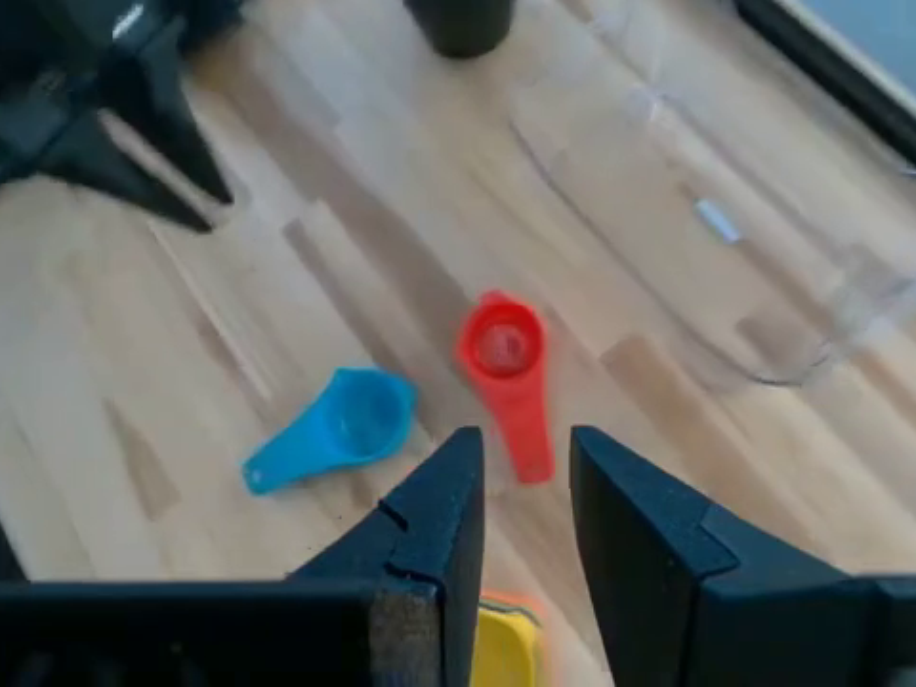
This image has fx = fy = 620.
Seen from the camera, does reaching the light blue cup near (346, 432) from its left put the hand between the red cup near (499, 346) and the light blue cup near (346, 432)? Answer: no
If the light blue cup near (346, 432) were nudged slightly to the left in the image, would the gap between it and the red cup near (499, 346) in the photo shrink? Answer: no
